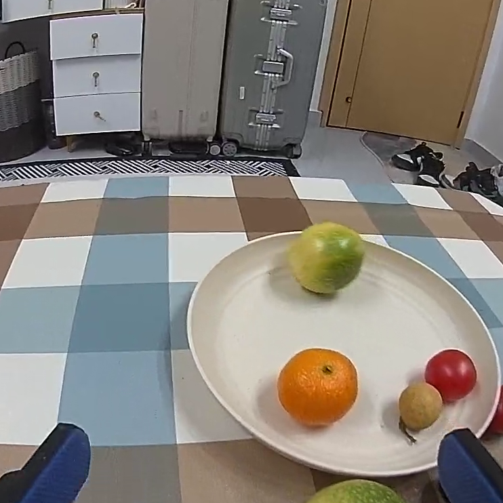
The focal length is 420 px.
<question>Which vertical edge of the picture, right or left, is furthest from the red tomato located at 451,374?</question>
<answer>left</answer>
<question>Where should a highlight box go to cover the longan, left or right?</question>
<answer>right</answer>
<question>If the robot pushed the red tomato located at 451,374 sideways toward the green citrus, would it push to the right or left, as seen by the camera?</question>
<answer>left</answer>
